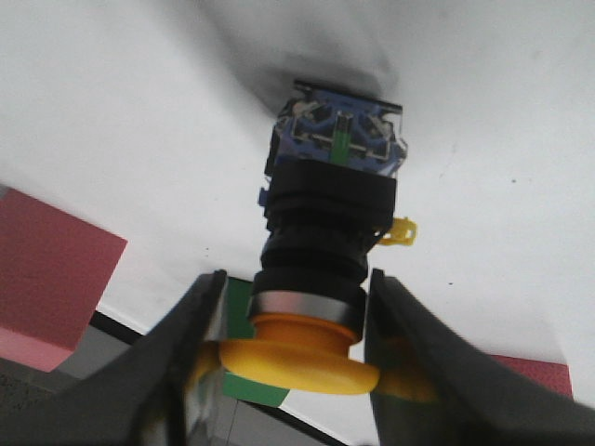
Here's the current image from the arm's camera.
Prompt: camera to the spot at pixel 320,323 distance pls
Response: 8.8 cm.

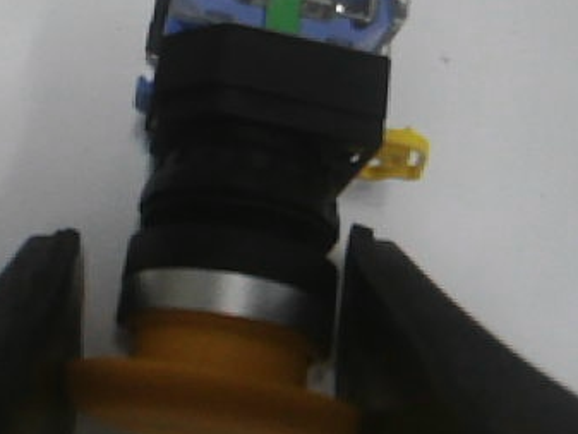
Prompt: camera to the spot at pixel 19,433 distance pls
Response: 7.5 cm.

